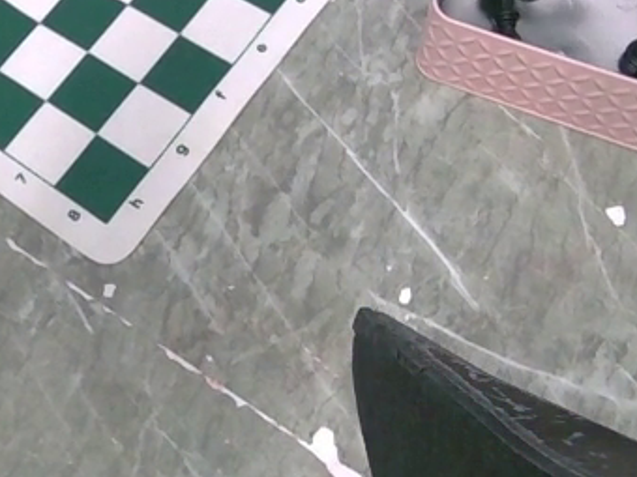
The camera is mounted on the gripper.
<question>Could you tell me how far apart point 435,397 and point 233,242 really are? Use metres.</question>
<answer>roughly 0.299 metres</answer>
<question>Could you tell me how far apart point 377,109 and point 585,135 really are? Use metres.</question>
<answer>roughly 0.101 metres</answer>
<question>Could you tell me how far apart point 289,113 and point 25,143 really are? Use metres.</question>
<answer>roughly 0.143 metres</answer>
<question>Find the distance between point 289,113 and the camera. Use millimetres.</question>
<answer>Maybe 430 millimetres.</answer>
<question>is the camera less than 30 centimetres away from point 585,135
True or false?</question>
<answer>False</answer>
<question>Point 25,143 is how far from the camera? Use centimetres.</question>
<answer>Point 25,143 sits about 41.8 centimetres away.</answer>
